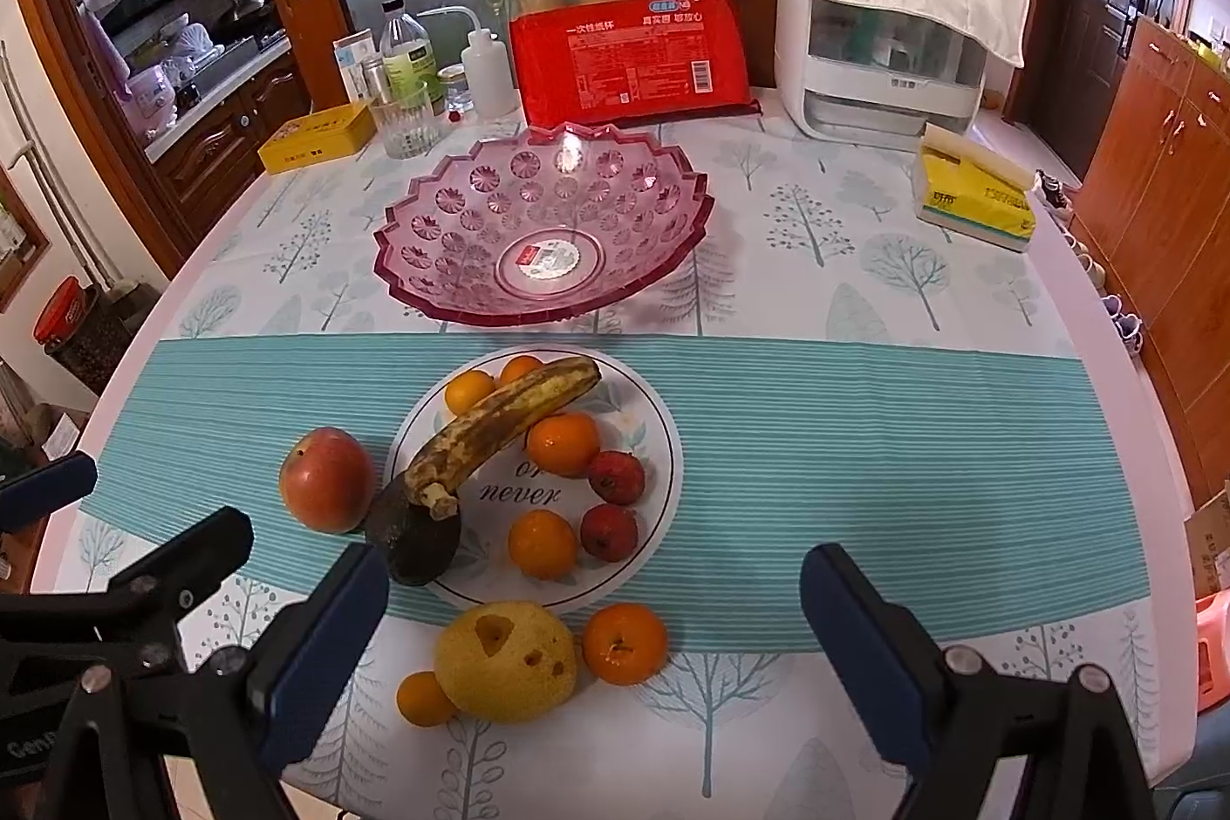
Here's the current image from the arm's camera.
Which is closer to the camera if you compare the white appliance at (890, 14) and the larger orange at (560, 443)?
Answer: the larger orange
Determine the physical width of the larger orange at (560, 443). Answer in centimetres.
Answer: 4.5 centimeters
Which is nearer to us in this shot, the brown-spotted banana or the white plate?
Answer: the brown-spotted banana
